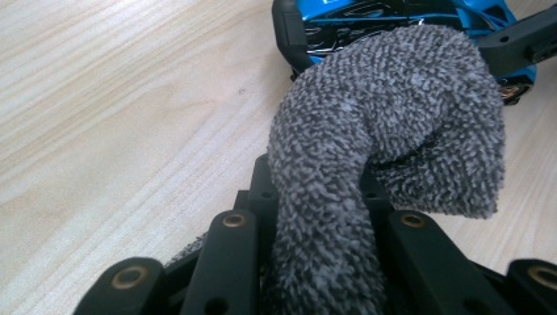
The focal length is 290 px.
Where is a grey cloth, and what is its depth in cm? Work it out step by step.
Position in the image: (393, 108)
Edge pixels: (271, 166), (502, 175)
Size in pixels = √((502 − 271)² + (175 − 166)²) = 231 px
Actual size ≈ 6.2 cm
Distance = focal length × actual size ÷ size in pixels = 290 × 6.2 ÷ 231 = 7.8 cm
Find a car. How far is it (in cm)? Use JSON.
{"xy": [319, 25], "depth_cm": 13.1}
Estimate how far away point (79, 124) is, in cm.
13.1
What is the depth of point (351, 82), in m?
0.077
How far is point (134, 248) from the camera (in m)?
0.119
